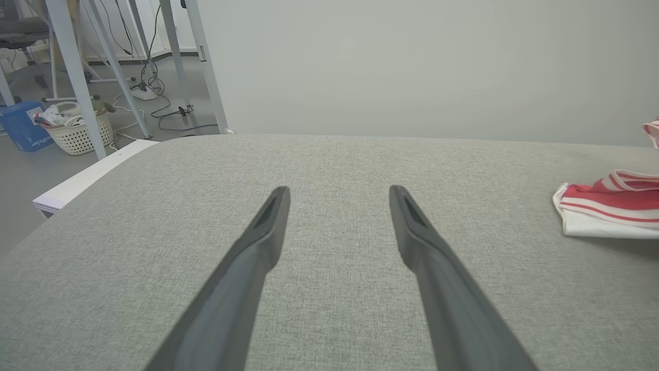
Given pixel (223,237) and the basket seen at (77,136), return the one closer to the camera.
pixel (223,237)
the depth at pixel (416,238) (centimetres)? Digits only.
7.8
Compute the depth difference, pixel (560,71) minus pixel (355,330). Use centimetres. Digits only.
34.8
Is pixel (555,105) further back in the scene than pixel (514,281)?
yes
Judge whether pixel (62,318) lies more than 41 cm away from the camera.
no
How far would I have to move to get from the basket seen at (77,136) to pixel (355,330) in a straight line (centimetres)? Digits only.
140.7
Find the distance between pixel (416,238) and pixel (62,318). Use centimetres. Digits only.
26.0
